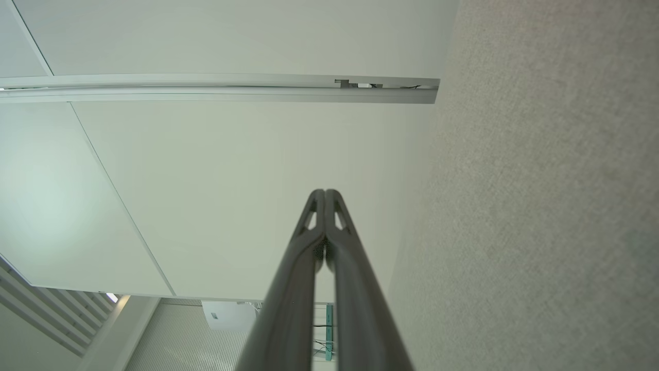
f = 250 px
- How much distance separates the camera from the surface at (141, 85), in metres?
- 0.643 metres
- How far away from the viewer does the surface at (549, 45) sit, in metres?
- 0.151 metres
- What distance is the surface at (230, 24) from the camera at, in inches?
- 21.7 inches
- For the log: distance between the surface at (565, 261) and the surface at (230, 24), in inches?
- 26.4 inches
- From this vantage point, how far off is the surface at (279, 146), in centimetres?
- 72.7 centimetres
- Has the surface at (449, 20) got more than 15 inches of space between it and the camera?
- yes
